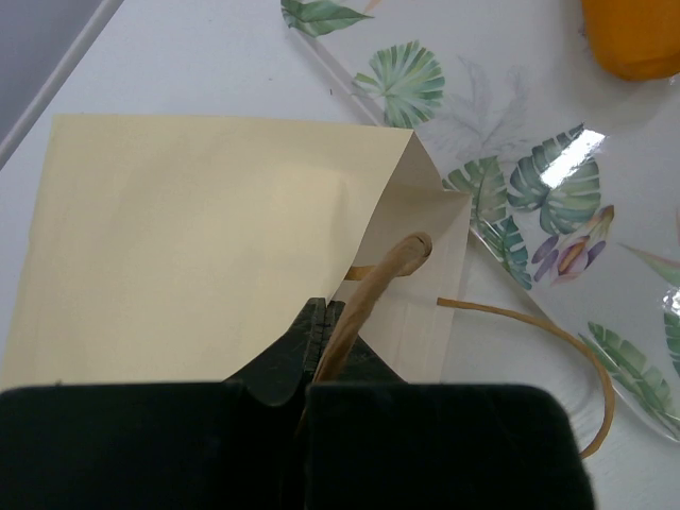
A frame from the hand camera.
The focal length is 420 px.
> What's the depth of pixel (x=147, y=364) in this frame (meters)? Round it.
0.22 m.
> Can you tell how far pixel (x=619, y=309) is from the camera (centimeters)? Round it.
25 cm.
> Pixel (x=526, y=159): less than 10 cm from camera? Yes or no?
No.
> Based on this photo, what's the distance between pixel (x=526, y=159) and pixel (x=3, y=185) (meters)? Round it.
0.55 m.
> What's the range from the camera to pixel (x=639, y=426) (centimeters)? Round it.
24 cm.
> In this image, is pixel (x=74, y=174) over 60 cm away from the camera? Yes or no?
No.
